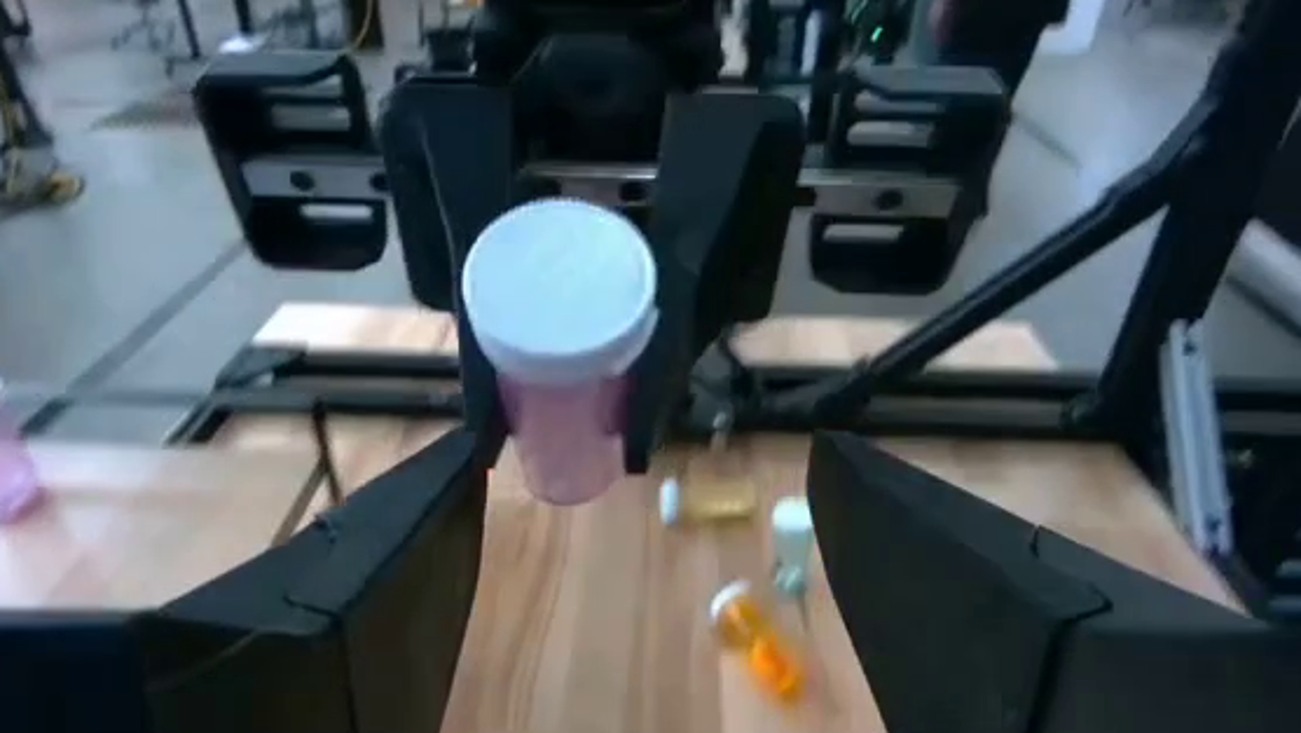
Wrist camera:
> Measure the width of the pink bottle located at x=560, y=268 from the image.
Approximately 2.3 centimeters
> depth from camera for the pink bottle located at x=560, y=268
Approximately 10.3 centimeters
